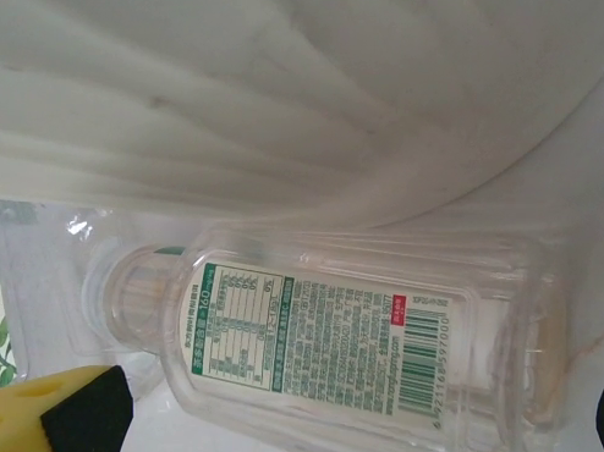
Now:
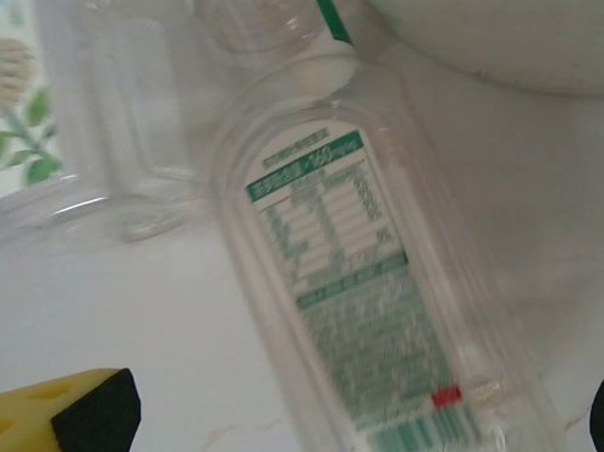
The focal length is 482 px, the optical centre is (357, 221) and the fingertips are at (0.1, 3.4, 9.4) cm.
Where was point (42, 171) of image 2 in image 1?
[7, 377]
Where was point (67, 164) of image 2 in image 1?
[19, 368]
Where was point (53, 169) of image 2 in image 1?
[12, 373]
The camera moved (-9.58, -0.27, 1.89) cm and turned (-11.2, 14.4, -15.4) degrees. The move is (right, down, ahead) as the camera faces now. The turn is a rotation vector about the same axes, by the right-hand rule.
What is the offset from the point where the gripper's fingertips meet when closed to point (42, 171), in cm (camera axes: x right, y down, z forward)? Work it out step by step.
In image 1: (7, 377)
Lens distortion: small
Without the rotation = (7, 377) rotated by (11.2, -14.4, 15.4) degrees = (-235, 168)
Parallax in x = -235 - 42 = -277 px
Pixels from centre = -235 - 357 = -592 px
Depth = (focal length · move right - pixels from centre · move ahead) / parallax = (482 · (-9.58) - (-592) · 1.89) / (-277) = (-4617.56 - (-1118.88)) / (-277) = -3498.68 / (-277) = 12.6 cm
Right of the camera = (x - centre x) · depth / focal length = (42 - 357) · 12.6 / 482 = -8.2 cm
Down from the camera = (y - centre y) · depth / focal length = (171 - 221) · 12.6 / 482 = -1.3 cm
From the fingertips = (right, down, depth) - fingertips = (-8.2, -1.3, 12.6) - (0.1, 3.4, 9.4) = (-8.3, -4.7, 3.2) cm
Between the fingers? no
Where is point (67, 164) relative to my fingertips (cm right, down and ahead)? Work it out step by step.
In image 1: (19, 368)
Lens distortion: small
Without the rotation = (19, 368) rotated by (11.2, -14.4, 15.4) degrees = (-215, 161)
Parallax in x = -215 - 67 = -282 px
Pixels from centre = -215 - 357 = -572 px
Depth = (focal length · move right - pixels from centre · move ahead) / parallax = (482 · (-9.58) - (-572) · 1.89) / (-282) = (-4617.56 - (-1081.08)) / (-282) = -3536.48 / (-282) = 12.5 cm
Right of the camera = (x - centre x) · depth / focal length = (67 - 357) · 12.5 / 482 = -7.5 cm
Down from the camera = (y - centre y) · depth / focal length = (164 - 221) · 12.5 / 482 = -1.5 cm
From the fingertips = (right, down, depth) - fingertips = (-7.5, -1.5, 12.5) - (0.1, 3.4, 9.4) = (-7.6, -4.9, 3.1) cm
Between the fingers? no
